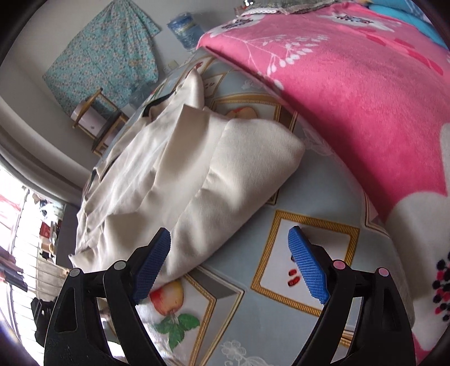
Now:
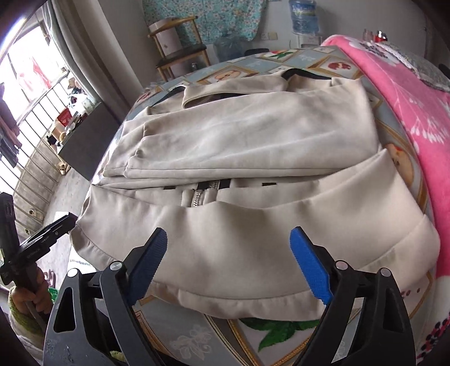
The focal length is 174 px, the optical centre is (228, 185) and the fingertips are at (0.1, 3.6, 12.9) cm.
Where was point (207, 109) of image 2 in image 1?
[109, 176]
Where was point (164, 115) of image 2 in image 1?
[91, 195]
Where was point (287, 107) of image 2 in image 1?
[145, 139]
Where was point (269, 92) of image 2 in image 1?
[136, 136]
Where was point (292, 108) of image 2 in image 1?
[147, 138]
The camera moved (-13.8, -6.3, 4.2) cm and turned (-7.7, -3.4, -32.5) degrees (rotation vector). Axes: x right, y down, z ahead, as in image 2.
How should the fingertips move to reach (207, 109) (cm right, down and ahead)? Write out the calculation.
Same point in image 1: (109, 176)
Lens distortion: too large to triangulate
Depth: about 26.2 cm
Right of the camera: about -3.4 cm
Down from the camera: about -12.3 cm
Offset = (right, down, depth) - fingertips = (-3.4, -12.3, 26.2) - (0.1, 3.6, 12.9) = (-3.5, -15.9, 13.3) cm
Between the fingers? no
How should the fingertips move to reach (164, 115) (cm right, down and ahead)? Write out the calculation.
Same point in image 1: (91, 195)
Lens distortion: too large to triangulate
Depth: about 27.7 cm
Right of the camera: about -11.5 cm
Down from the camera: about -12.7 cm
Offset = (right, down, depth) - fingertips = (-11.5, -12.7, 27.7) - (0.1, 3.6, 12.9) = (-11.6, -16.3, 14.8) cm
Between the fingers? no
